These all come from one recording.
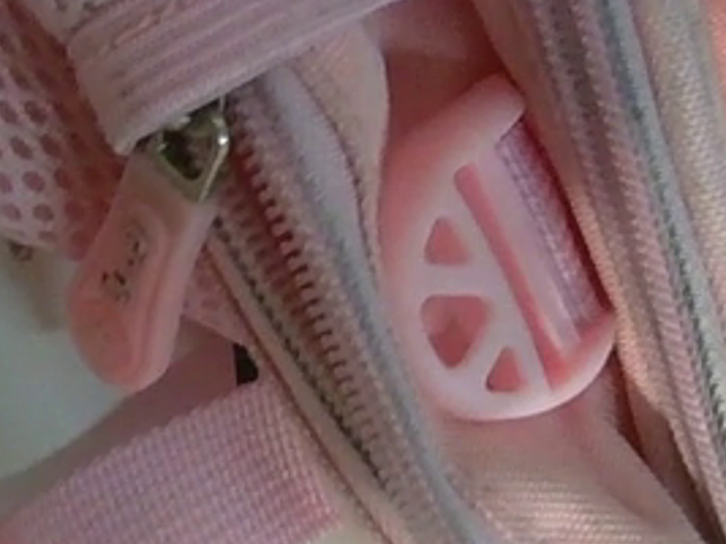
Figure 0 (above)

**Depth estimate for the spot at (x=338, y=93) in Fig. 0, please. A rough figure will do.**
10 cm

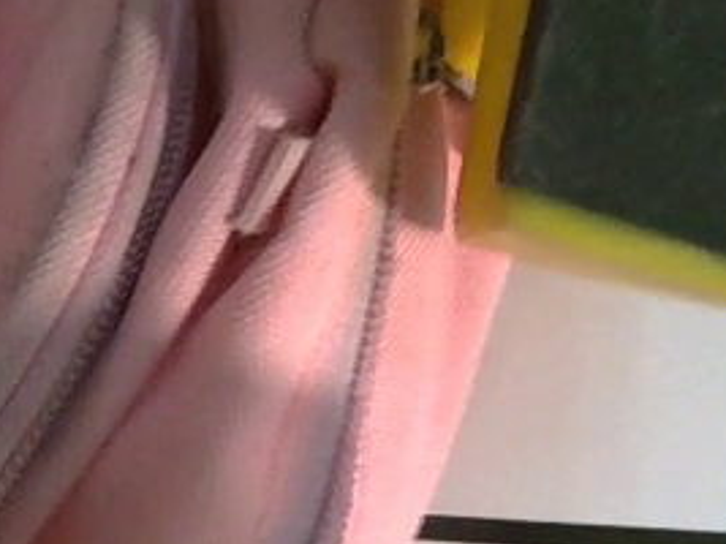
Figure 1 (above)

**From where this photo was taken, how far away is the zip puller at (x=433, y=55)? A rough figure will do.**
11 cm

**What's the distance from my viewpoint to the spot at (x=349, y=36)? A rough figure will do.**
11 cm

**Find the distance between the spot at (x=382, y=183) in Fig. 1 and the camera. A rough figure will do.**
11 cm

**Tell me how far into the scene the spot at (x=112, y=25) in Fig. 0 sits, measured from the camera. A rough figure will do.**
9 cm

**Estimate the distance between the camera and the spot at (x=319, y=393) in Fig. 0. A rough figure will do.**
10 cm

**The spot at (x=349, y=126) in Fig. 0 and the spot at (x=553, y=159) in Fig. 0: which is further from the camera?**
the spot at (x=553, y=159) in Fig. 0

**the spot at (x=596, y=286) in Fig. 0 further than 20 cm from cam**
no

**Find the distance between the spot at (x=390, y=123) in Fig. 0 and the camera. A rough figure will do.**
11 cm

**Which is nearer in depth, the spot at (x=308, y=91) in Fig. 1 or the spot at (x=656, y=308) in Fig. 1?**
the spot at (x=308, y=91) in Fig. 1

